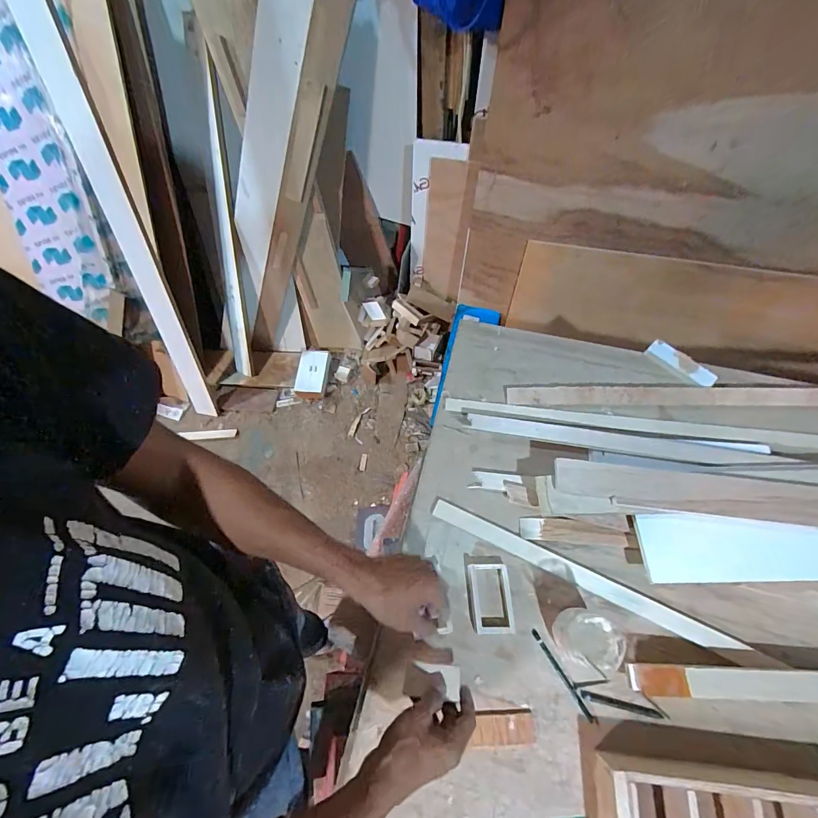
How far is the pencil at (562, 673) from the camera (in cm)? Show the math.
Opposite edges: (533, 628), (593, 722)
Physical span across the view ≈ 15.1 cm
Span in the image = √((593 - 533)² + (722 - 628)²) = 112 px
Focal length ≈ 400 px
Depth = focal length × physical span / span in the image = 400 × 15.1 / 112 = 53.9 cm
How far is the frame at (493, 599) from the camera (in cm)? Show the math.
Opposite edges: (486, 562), (493, 634)
Physical span across the view ≈ 10.5 cm
Span in the image = √((493 - 486)² + (634 - 562)²) = 72 px
Depth = focal length × physical span / span in the image = 400 × 10.5 / 72 = 58.3 cm
